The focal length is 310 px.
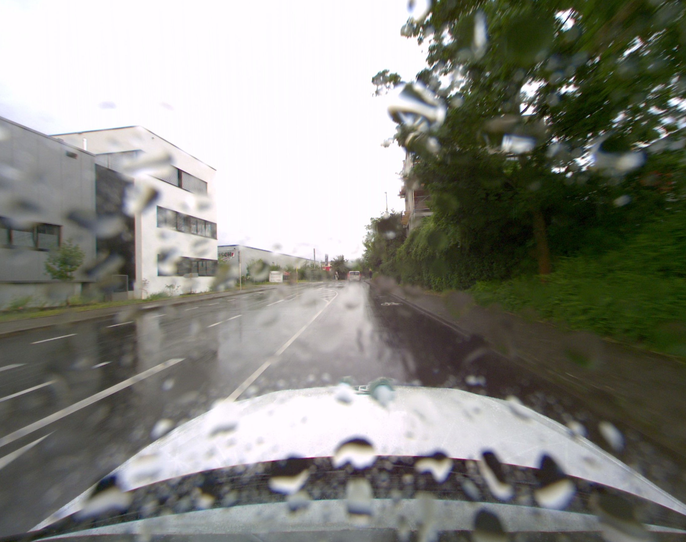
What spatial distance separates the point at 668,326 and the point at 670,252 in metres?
1.68

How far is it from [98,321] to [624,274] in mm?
15193

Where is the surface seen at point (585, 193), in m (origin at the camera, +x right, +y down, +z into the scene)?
(7.04, -2.22, 8.37)

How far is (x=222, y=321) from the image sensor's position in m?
10.2

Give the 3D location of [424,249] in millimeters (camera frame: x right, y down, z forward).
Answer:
(4639, -1192, 16928)

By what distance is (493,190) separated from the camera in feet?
29.8

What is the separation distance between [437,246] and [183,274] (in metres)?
18.4

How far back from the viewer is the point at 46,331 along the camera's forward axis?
9388 mm

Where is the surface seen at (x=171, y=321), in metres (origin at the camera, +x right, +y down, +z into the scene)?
(-13.73, 4.06, 25.74)

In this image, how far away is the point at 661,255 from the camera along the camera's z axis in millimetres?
5199

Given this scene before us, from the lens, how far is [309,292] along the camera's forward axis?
23.6 m

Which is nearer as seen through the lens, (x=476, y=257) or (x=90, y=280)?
(x=476, y=257)

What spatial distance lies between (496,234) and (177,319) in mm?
25348

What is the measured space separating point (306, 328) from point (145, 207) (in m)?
21.1

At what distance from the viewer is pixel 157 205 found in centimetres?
2446

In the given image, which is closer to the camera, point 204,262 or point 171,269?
point 171,269

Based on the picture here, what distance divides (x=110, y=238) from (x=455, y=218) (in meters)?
22.3

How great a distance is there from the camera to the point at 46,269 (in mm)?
16349

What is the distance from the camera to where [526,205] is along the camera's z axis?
7.23m

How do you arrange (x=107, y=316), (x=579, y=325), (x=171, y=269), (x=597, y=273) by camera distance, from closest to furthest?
(x=579, y=325), (x=597, y=273), (x=107, y=316), (x=171, y=269)

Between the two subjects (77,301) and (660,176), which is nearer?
(660,176)

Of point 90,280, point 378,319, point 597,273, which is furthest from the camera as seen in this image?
point 90,280

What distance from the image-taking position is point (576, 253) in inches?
323
